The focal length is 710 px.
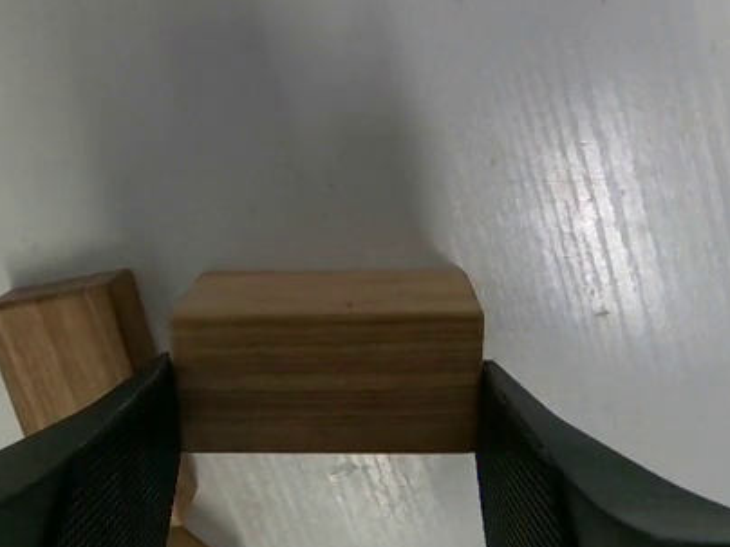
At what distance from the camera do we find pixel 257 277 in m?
0.155

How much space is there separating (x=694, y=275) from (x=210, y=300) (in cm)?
10.5

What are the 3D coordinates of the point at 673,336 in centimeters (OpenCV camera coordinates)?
(7.0, 1.5, 16.1)

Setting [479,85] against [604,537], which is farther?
[479,85]

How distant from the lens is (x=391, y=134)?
0.150 meters

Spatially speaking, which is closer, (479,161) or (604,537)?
(604,537)

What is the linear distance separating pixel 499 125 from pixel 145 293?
86mm

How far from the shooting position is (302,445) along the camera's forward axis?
5.40 inches

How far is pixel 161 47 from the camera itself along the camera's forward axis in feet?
0.478

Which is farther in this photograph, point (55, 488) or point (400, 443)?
point (400, 443)

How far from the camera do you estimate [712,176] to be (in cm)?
15.1

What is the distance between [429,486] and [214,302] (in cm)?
7.3

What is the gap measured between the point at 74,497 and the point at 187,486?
0.083 meters

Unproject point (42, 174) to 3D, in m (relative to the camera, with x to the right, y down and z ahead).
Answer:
(-0.070, -0.022, 0.153)

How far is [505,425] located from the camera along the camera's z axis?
116mm

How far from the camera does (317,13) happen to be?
14.3 cm

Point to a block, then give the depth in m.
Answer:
(327, 360), 0.133 m

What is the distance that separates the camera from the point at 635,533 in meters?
0.062
